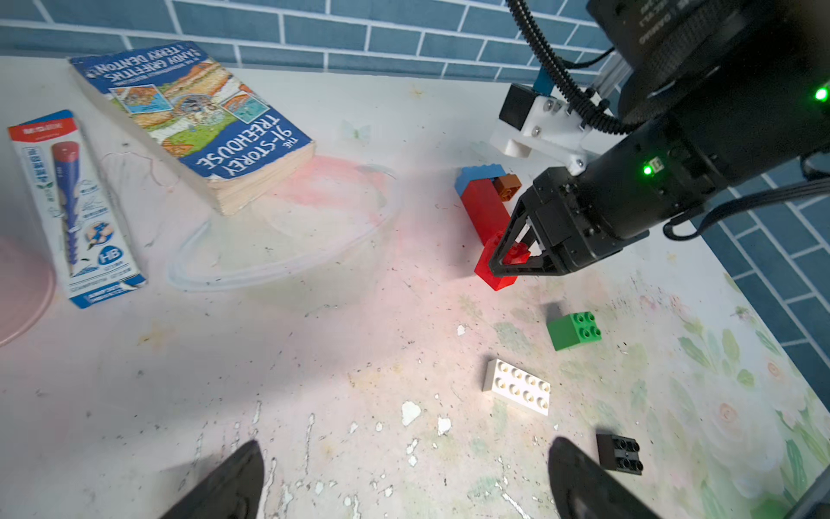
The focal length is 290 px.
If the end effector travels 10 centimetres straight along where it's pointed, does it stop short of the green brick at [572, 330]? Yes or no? Yes
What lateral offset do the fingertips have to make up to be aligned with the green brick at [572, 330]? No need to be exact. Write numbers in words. Right by eighteen centimetres
